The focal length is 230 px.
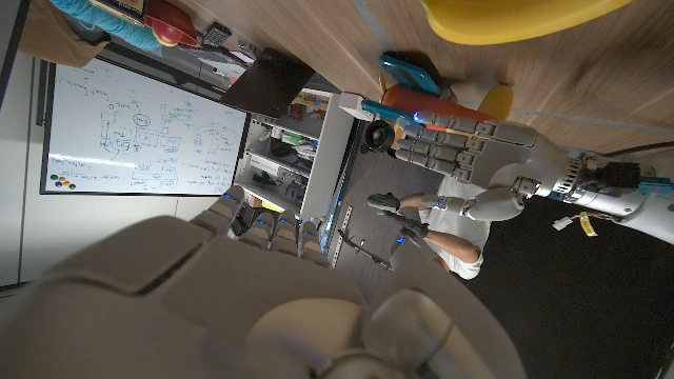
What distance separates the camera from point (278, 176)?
85.69 inches

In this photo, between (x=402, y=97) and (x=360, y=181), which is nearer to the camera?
(x=402, y=97)

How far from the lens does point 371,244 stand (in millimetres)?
2005

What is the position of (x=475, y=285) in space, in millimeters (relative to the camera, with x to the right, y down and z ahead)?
(984, 576, 1604)

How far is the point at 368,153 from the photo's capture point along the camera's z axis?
204.5cm

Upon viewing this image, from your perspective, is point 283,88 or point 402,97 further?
point 283,88

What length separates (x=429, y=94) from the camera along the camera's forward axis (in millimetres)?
455

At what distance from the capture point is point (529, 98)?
0.413m

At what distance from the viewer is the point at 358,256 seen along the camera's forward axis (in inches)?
81.22

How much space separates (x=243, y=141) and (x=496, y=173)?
7.041 ft

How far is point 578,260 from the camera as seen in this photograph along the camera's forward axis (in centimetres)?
137.2

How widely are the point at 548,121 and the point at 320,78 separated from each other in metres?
0.599

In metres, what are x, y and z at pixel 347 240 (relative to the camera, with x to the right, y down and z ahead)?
(0.131, 0.376, 2.093)

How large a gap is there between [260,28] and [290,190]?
1693 mm

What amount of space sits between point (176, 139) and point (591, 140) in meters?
2.133

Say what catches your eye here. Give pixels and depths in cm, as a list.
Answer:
- banana (516, 20): 20.8 cm

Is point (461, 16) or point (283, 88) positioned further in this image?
point (283, 88)

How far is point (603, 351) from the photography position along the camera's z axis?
1320mm
